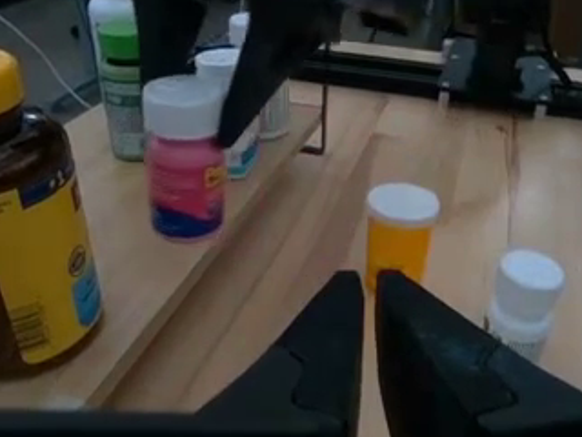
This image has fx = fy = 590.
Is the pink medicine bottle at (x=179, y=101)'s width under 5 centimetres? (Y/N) Y
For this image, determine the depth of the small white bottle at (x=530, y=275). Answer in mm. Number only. 305
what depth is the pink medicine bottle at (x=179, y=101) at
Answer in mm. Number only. 269
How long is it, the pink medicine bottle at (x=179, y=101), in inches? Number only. 3.2
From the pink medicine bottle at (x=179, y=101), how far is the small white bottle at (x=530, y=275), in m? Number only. 0.196
